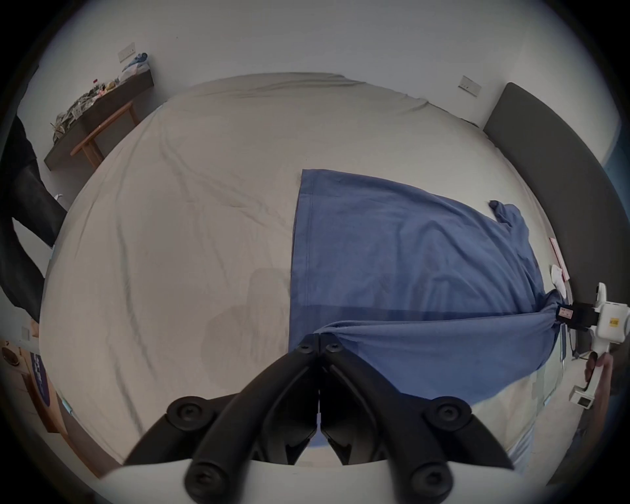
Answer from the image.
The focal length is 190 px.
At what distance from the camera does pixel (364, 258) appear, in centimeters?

About 22.8 centimeters from the camera.

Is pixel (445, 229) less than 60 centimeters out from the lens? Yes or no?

Yes.

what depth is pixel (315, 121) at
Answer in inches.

I'd estimate 15.5 inches.

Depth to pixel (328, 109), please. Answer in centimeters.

I'd say 44.8 centimeters.

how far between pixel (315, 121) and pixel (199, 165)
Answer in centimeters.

Around 29.5 centimeters.

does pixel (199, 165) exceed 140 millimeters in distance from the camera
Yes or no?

Yes.

